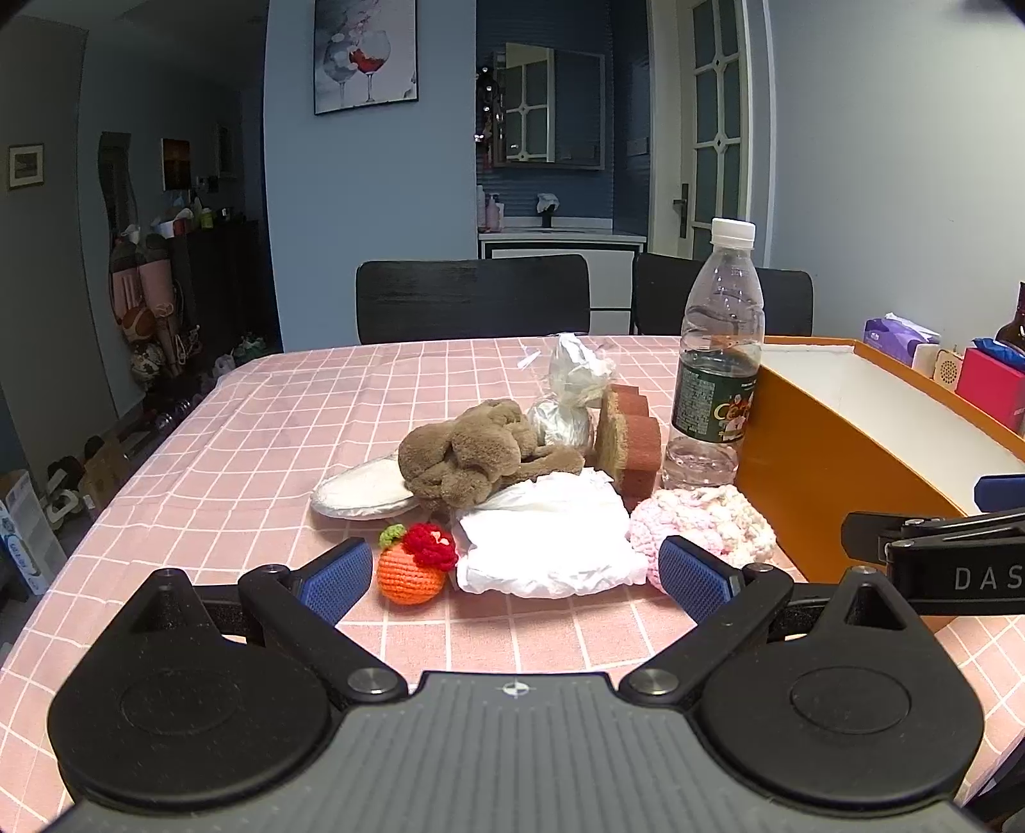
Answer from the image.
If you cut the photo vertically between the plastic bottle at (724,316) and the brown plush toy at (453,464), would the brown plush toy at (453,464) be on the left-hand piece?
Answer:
yes
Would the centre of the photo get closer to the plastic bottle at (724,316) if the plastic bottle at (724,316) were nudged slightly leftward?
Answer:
yes
